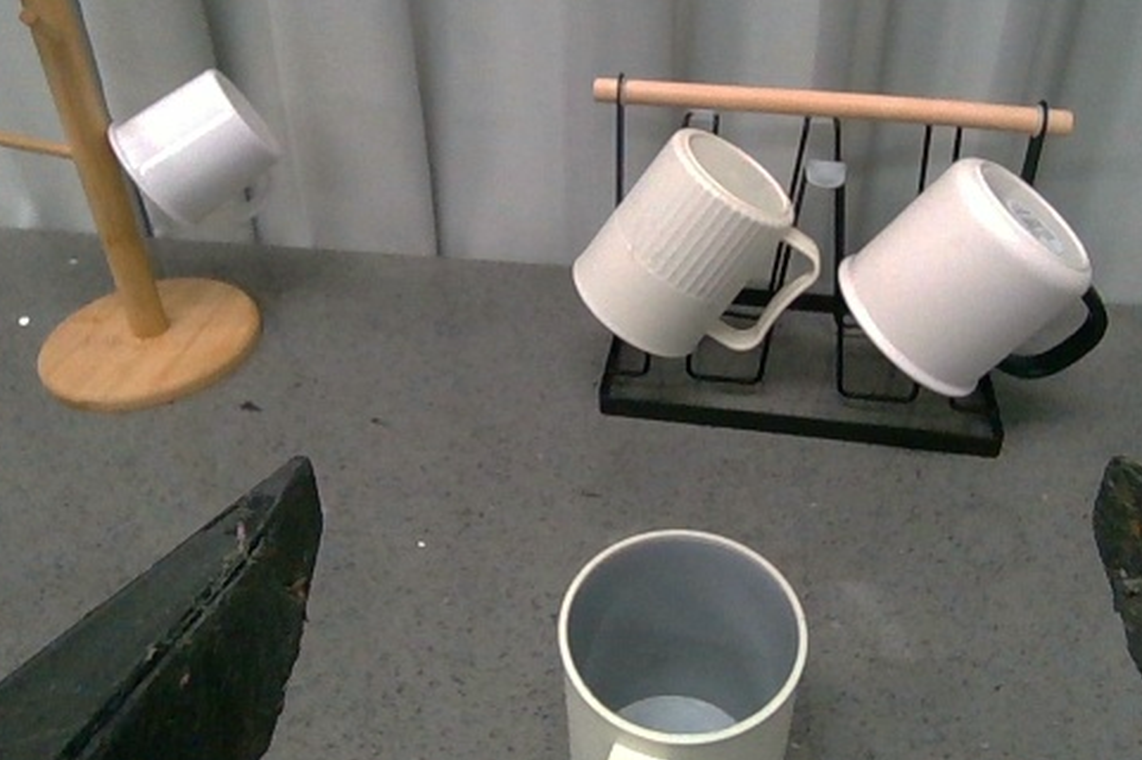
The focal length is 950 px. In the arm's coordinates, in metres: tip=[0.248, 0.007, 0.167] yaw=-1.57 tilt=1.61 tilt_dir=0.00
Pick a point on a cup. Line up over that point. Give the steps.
Cup: pixel (696, 224)
Spot straight below the gripper: below the image
Gap right in the image ≈ 0.029 m
Gap up in the image ≈ 0.342 m
Image right, in the arm's axes = (cos(yaw), sin(yaw)) = (cos(-1.57), sin(-1.57)) = (0.001, -1.000)
Image up, in the arm's axes = (-sin(yaw), cos(yaw)) = (1.000, 0.001)
Move = gap right * image right + gap up * image up = 0.029 * (0.001, -1.000) + 0.342 * (1.000, 0.001) = (0.342, -0.029) m
Goal = tip + move = (0.248, 0.007) + (0.342, -0.029) = (0.590, -0.022) m
Distance to move = sqrt(0.342^2 + (-0.029)^2) = 0.343 m
Lined up already (within 0.02 m)? 0.343 >= 0.02, so no
